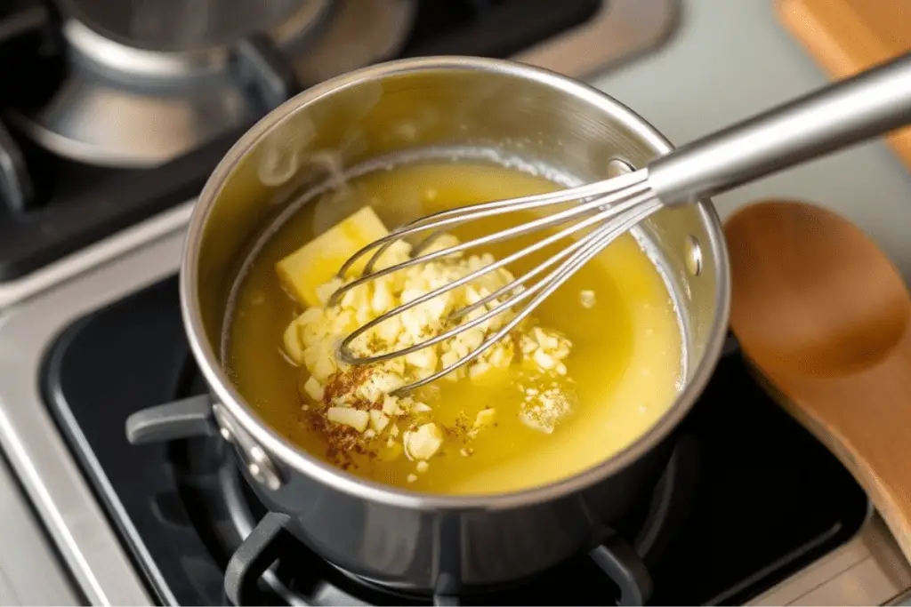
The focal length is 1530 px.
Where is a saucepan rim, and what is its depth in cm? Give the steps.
Position in the image: (380, 489)
Endpoints: (184, 289), (726, 307)
Size in pixels = √((726 - 184)² + (307 - 289)²) = 542 px
Actual size ≈ 16.3 cm
Depth = focal length × actual size / size in pixels = 1530 × 16.3 / 542 = 46.0 cm
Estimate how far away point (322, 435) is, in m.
0.52
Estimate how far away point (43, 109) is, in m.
0.59
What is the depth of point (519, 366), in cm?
53.6
